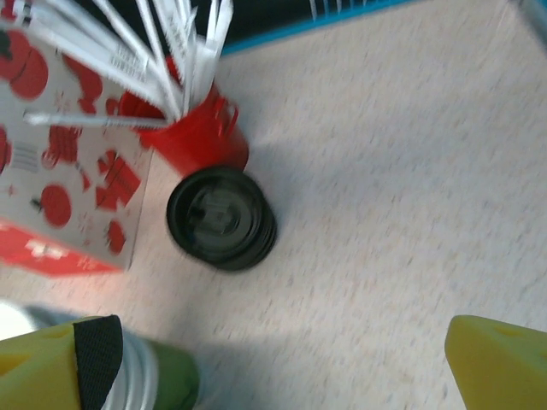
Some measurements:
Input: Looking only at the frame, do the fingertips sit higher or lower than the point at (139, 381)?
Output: The fingertips are higher in the frame.
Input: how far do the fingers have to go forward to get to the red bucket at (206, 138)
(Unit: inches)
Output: Still 10.0 in.
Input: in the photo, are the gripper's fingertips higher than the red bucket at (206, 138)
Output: No.
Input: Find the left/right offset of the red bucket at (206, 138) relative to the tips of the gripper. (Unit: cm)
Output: About 6.9 cm to the left.
